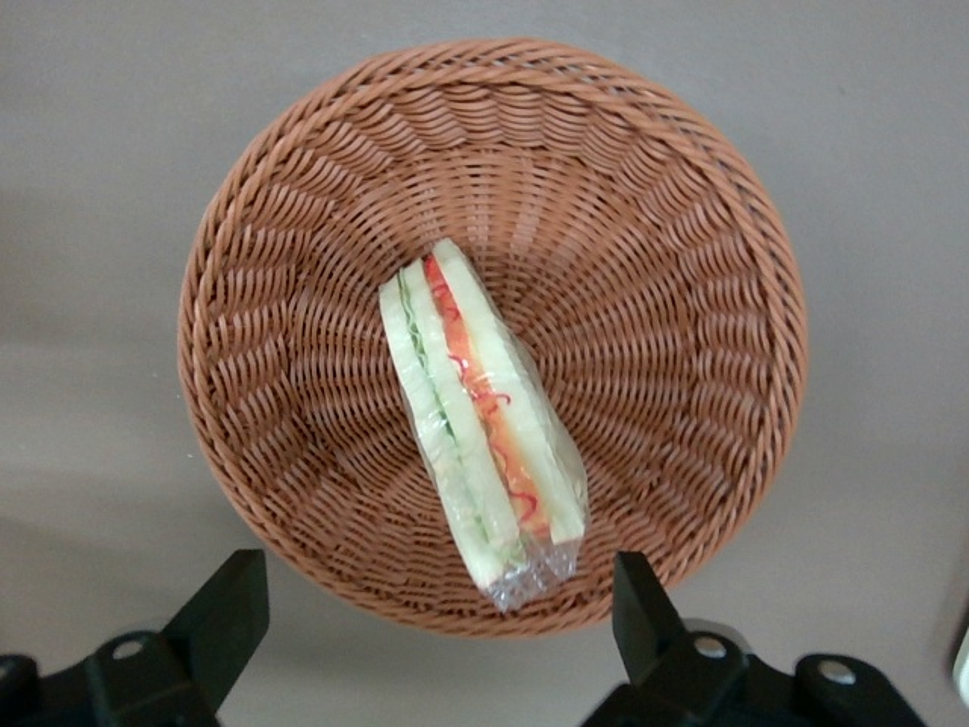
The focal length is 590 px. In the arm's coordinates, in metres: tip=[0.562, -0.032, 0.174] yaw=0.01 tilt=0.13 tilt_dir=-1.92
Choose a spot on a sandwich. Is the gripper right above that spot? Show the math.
Sandwich: pixel (477, 421)
Going straight down, the gripper lands at: (464, 452)
Offset right in the picture ≈ 0.005 m
Offset up in the picture ≈ 0.010 m
Picture right, in the arm's axes = (cos(yaw), sin(yaw)) = (cos(0.01), sin(0.01)) = (1.000, 0.010)
Picture up, in the arm's axes = (-sin(yaw), cos(yaw)) = (-0.010, 1.000)
Move = offset right · picture right + offset up · picture up = 0.005 · (1.000, 0.010) + 0.010 · (-0.010, 1.000) = (0.005, 0.010) m
Target = tip + move = (0.562, -0.032) + (0.005, 0.010) = (0.567, -0.022) m
Distance to move = √(0.005² + 0.010²) = 0.011 m
Lined up (within 0.02 m)? 0.011 < 0.02, so yes
